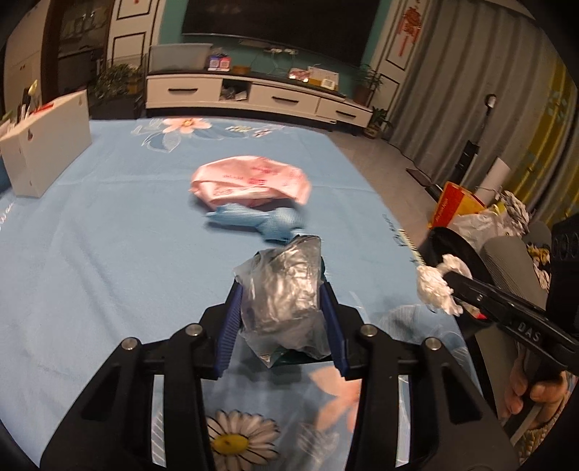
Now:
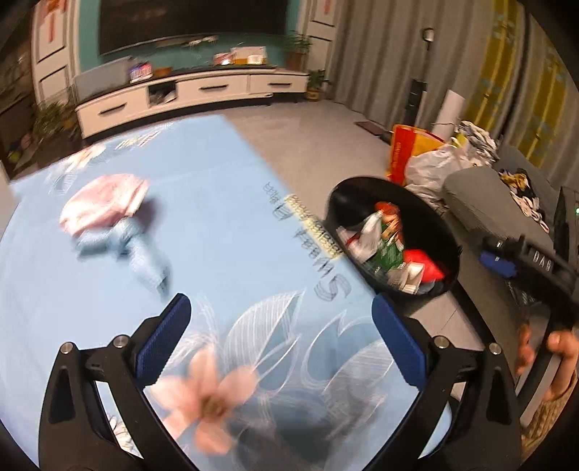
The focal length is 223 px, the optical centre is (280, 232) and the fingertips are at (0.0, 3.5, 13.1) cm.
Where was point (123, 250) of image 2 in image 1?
[282, 237]
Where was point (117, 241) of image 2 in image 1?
[283, 227]
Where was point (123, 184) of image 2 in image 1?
[289, 173]
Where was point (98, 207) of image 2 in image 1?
[245, 184]
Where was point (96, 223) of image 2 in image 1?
[243, 199]
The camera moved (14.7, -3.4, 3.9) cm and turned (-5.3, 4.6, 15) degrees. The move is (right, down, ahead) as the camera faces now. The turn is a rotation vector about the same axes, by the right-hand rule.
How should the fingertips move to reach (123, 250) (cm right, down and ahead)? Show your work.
Match in image 1: (282, 237)
Lens distortion: too large to triangulate
Depth: about 19.3 cm
Right of the camera: about -16.7 cm
Down from the camera: about 1.9 cm
From the fingertips = (right, down, depth) - fingertips = (-16.7, 1.9, 19.3) - (0.0, 3.5, 13.1) = (-16.7, -1.6, 6.2) cm
If I closed now, would that point be between the fingertips? no
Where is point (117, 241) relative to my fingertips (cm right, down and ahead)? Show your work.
Match in image 1: (283, 227)
Lens distortion: too large to triangulate
Depth: about 18.6 cm
Right of the camera: about -16.9 cm
Down from the camera: about 1.0 cm
From the fingertips = (right, down, depth) - fingertips = (-16.9, 1.0, 18.6) - (0.0, 3.5, 13.1) = (-16.9, -2.5, 5.5) cm
If I closed now, would that point be between the fingertips? no
